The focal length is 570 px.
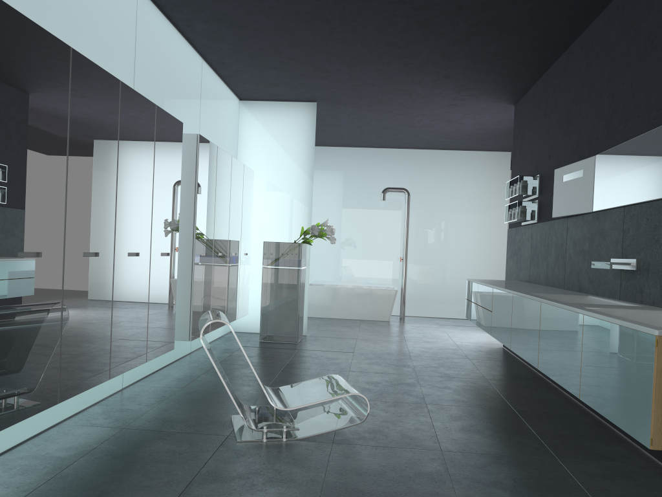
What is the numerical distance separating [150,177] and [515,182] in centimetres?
526

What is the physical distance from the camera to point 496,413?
5143mm

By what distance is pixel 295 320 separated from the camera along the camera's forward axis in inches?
334

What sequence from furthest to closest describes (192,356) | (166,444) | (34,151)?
1. (192,356)
2. (166,444)
3. (34,151)

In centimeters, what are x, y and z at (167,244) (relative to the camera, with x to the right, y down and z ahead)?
(-151, -15, 531)

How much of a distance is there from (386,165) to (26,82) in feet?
33.9

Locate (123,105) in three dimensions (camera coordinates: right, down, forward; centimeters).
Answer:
(-155, -116, 429)

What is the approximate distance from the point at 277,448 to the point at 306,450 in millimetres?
208

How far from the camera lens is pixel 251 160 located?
9.32 meters

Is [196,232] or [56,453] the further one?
[196,232]

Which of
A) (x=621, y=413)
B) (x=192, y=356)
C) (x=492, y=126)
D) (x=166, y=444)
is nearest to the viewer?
(x=621, y=413)

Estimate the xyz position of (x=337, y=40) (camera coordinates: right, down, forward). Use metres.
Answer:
(0.08, -2.51, 6.53)

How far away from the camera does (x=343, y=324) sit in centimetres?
1099

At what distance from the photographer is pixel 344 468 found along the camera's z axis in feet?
12.1

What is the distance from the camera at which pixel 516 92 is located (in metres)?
8.24

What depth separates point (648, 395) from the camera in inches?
106

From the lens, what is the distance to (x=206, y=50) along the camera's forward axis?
7041mm

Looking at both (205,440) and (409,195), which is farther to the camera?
(409,195)

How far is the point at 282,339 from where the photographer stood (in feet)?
27.9

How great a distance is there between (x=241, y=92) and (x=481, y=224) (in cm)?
641

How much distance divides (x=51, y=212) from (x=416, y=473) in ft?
9.03

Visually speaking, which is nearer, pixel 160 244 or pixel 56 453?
pixel 56 453

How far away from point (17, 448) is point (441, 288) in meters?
10.2
